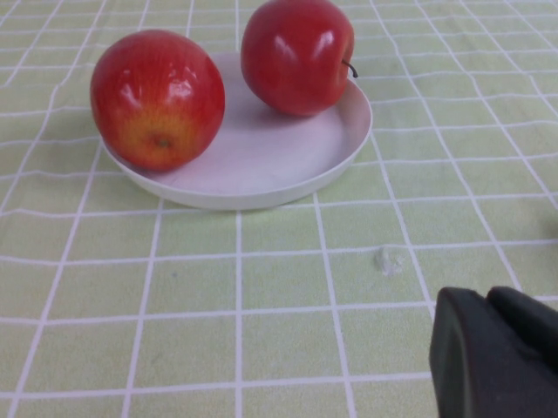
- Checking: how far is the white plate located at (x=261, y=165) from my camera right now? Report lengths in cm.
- Roughly 35.6 cm from the viewpoint.
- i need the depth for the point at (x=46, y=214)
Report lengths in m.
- 0.327 m or so.
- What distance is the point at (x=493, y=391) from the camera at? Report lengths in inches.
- About 2.8 in from the camera.
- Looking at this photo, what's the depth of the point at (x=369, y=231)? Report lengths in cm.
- It's about 31.2 cm away.
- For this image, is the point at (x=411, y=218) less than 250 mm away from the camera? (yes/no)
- no
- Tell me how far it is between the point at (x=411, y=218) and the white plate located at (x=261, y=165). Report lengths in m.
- Around 0.105 m.
